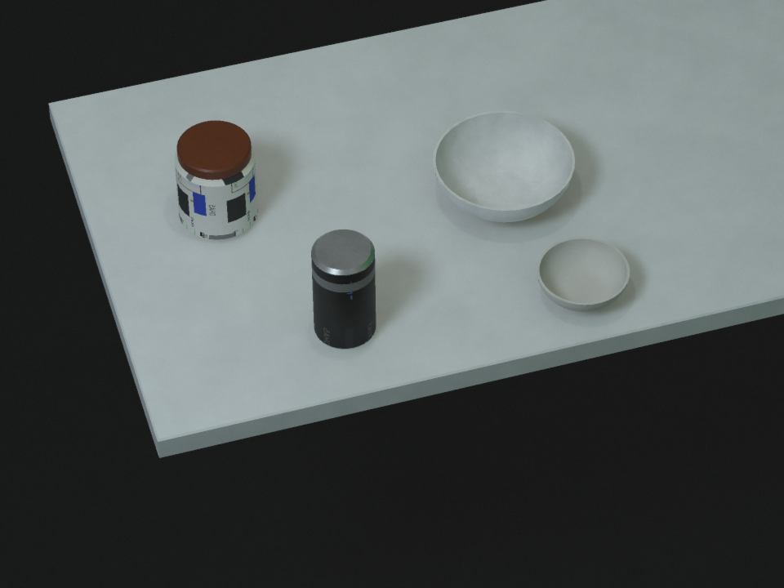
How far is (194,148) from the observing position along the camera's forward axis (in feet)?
10.721

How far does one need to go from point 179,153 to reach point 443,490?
2.751ft

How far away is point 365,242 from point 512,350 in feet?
0.659

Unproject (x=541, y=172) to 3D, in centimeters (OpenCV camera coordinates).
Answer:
(16.6, -13.5, 337.7)

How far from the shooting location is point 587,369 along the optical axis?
160.46 inches

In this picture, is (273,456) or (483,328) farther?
(273,456)

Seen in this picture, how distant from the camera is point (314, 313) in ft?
10.515

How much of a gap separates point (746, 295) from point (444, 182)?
13.95 inches

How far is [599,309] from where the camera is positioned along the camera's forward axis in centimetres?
323.0

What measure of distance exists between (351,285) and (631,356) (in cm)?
102.5

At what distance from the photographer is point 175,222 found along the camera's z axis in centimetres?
334.2

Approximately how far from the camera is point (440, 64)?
3.512 meters

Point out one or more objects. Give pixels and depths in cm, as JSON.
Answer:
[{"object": "jar", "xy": [216, 180], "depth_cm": 325.6}]

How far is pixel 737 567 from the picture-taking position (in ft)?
12.621

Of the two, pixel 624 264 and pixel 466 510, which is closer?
pixel 624 264

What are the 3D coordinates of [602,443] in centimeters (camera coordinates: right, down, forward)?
(27.6, 19.7, 398.7)

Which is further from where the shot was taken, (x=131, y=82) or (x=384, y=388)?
(x=131, y=82)

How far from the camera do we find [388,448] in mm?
3984
